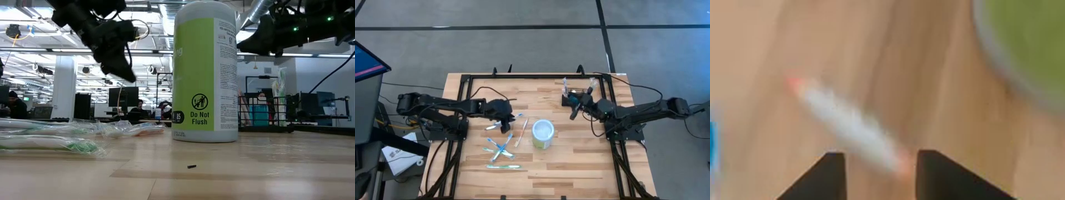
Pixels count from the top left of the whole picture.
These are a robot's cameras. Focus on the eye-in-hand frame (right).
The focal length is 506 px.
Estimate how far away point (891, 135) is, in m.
0.239
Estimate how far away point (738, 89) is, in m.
0.238
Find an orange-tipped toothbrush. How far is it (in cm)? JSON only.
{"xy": [844, 122], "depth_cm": 23.7}
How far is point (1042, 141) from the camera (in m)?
0.247
